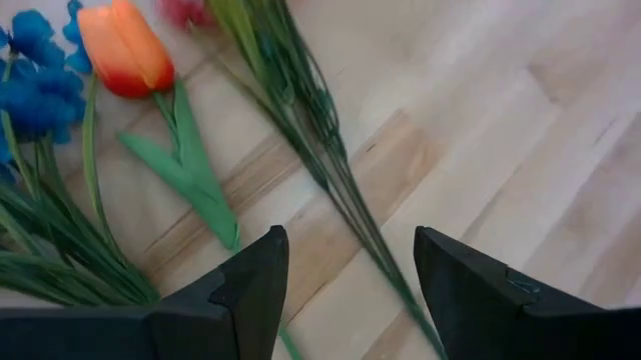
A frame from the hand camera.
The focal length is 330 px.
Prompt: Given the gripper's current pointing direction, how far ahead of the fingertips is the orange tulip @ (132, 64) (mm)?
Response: 69 mm

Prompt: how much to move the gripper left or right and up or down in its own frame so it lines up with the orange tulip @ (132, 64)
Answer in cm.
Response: left by 10.3 cm, up by 5.6 cm

